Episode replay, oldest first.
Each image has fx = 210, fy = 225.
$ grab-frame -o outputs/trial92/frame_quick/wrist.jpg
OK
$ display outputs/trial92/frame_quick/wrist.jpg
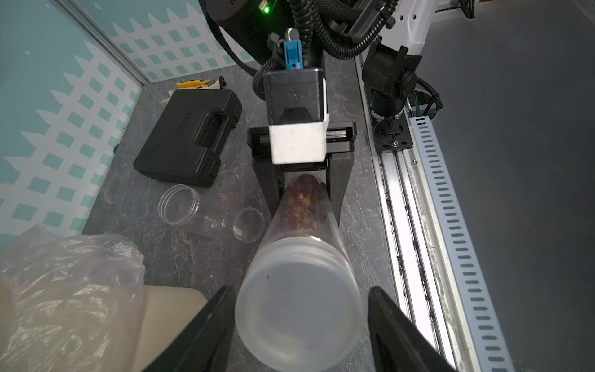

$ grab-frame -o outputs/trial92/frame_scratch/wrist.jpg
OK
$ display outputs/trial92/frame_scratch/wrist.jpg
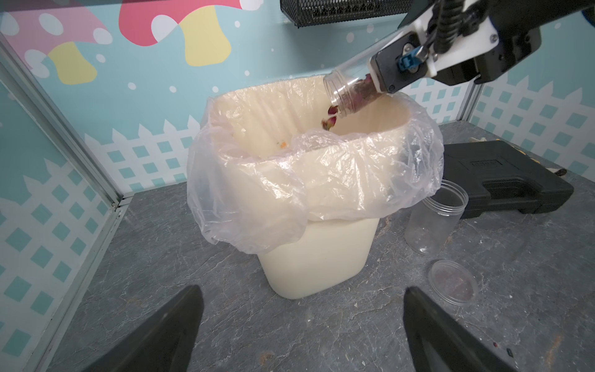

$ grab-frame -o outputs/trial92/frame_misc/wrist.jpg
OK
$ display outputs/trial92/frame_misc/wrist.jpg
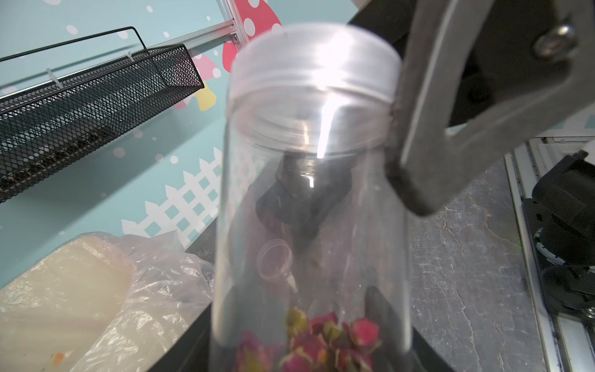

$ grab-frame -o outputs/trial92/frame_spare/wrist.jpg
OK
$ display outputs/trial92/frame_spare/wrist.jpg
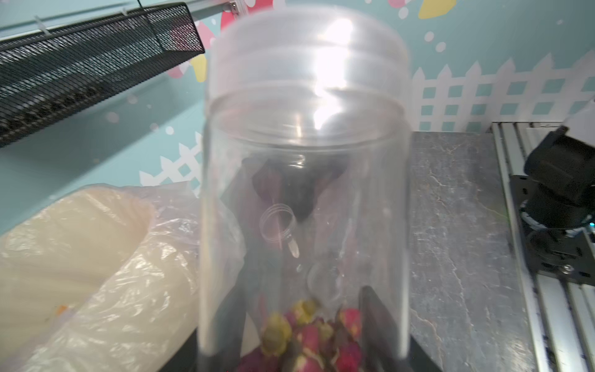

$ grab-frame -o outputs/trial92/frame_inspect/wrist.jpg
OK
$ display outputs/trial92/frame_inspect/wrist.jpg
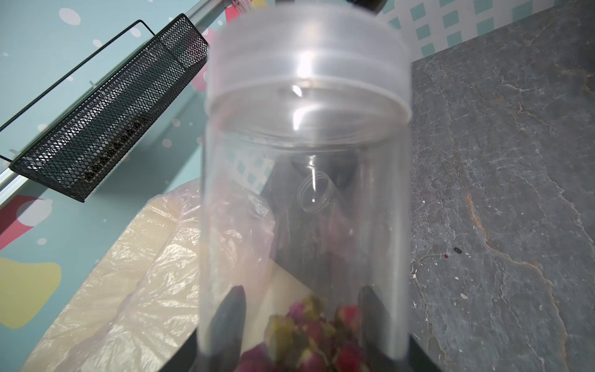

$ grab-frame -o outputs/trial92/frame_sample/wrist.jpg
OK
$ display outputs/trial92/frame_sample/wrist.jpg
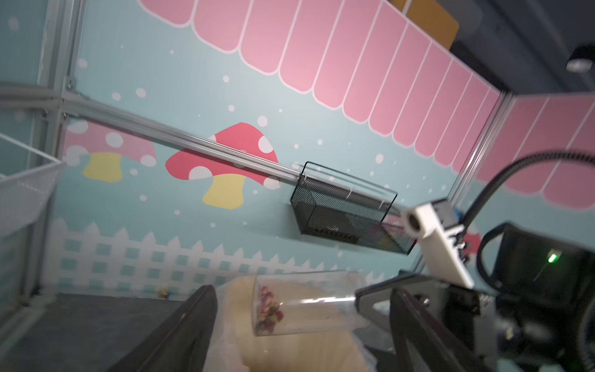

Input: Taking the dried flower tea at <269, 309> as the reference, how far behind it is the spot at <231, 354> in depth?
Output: 0.04 m.
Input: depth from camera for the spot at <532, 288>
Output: 0.20 m.
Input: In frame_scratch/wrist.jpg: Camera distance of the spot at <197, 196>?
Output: 0.20 m.
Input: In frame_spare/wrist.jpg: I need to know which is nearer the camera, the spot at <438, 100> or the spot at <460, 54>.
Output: The spot at <460, 54>.
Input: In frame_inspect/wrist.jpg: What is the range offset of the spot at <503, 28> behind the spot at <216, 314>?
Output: 0.37 m.
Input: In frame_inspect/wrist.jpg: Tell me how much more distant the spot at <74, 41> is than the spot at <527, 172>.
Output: 0.17 m.
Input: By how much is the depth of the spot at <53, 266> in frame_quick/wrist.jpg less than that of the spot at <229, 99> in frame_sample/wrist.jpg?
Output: 0.35 m.
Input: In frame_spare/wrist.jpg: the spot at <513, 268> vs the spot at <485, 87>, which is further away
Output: The spot at <485, 87>.
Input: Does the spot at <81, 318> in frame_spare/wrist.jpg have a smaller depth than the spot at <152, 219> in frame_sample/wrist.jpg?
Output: Yes.
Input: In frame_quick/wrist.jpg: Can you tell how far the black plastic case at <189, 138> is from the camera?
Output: 0.47 m.
